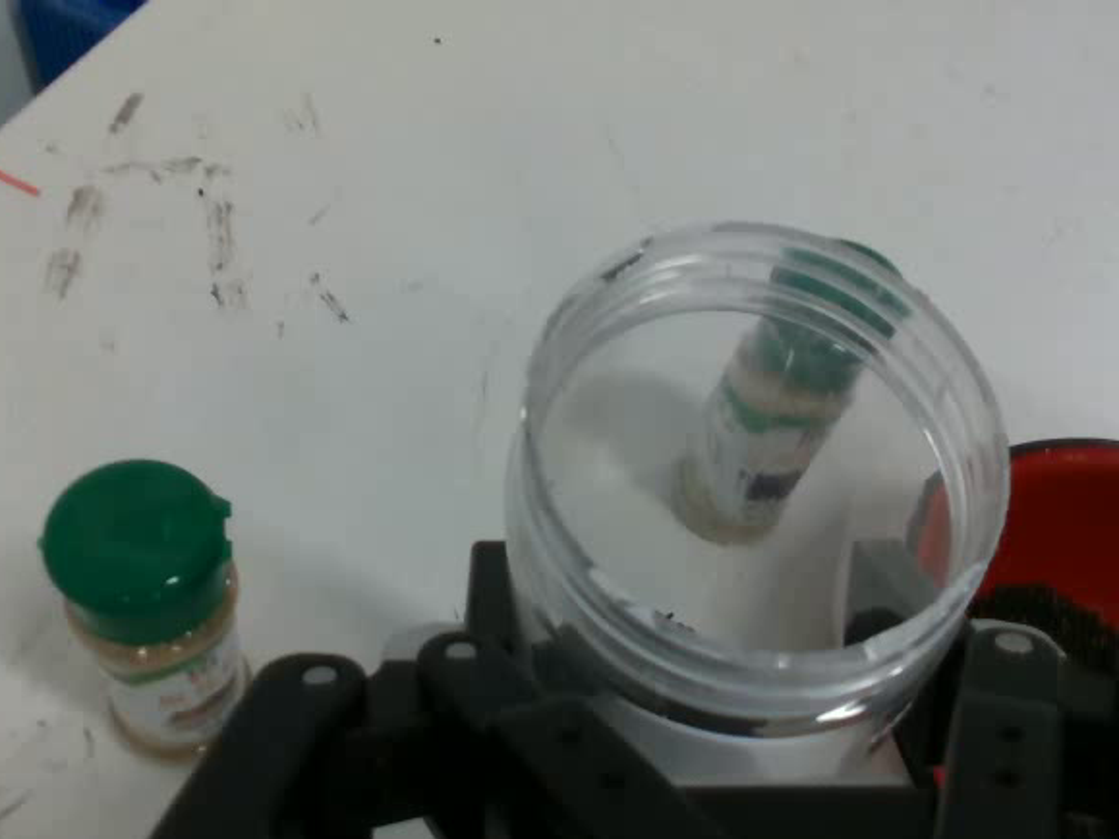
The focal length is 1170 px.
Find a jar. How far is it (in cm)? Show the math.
Location: (134, 540)
Edge pixels: (67, 618), (236, 598)
Size in pixels = sqrt((236 - 67)^2 + (618 - 598)^2) = 170 px
Real size ≈ 3.6 cm
Distance = focal length * real size / size in pixels = 1170 * 3.6 / 170 = 24.8 cm
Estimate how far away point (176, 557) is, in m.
0.245
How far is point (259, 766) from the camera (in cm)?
12.2
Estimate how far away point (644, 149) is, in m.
0.472
